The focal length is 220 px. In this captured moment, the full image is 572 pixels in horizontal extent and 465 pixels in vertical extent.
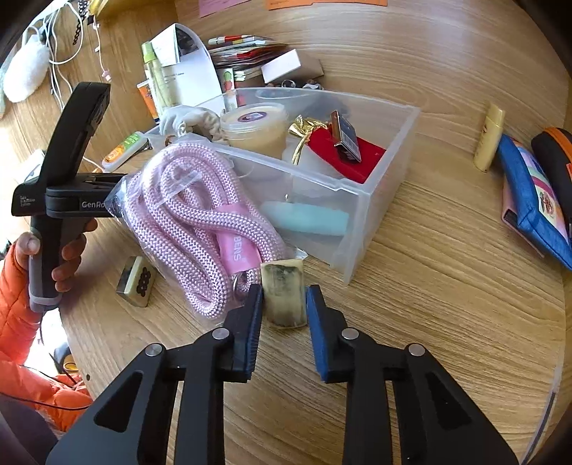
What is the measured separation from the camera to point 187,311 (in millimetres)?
143

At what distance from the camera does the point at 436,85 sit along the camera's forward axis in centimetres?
20.7

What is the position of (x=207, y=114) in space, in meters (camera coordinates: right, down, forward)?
(-0.071, -0.116, 0.176)

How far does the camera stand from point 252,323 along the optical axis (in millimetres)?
85

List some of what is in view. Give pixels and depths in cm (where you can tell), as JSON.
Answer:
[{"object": "bagged pink rope", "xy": [193, 215]}, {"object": "small yellow bottle", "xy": [489, 139]}, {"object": "bin", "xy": [386, 179]}, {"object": "black-orange case", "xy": [554, 153]}, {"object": "blue pouch", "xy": [532, 207]}, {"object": "cream tile", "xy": [284, 297], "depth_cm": 11.6}]

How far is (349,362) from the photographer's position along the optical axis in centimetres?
6.6

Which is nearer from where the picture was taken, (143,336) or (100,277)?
(143,336)

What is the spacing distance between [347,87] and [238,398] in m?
0.417

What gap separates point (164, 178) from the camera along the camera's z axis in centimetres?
11.3

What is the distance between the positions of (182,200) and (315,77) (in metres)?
0.323

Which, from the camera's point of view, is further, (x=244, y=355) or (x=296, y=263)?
(x=296, y=263)

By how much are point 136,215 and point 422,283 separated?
0.191 metres

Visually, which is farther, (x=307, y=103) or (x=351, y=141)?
(x=307, y=103)

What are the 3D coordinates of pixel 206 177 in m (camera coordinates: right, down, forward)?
(-0.047, -0.037, 0.128)

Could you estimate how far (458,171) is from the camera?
215 mm

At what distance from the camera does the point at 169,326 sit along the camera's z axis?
0.136 meters

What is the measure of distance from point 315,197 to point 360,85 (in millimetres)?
307

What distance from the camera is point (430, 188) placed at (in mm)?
197
